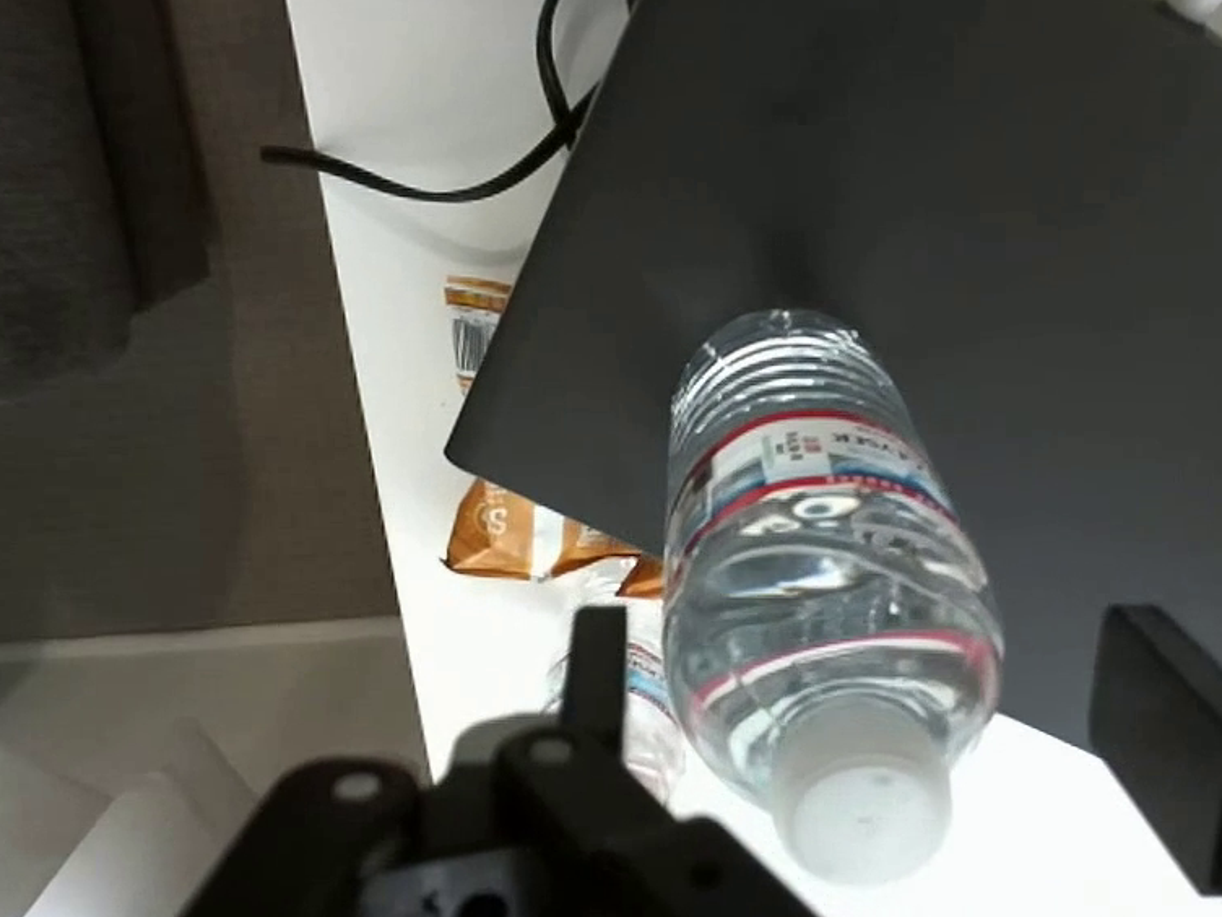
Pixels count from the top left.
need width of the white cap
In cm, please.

Approx. 2.9 cm

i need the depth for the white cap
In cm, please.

Approx. 19.1 cm

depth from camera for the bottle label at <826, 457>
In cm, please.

Approx. 24.1 cm

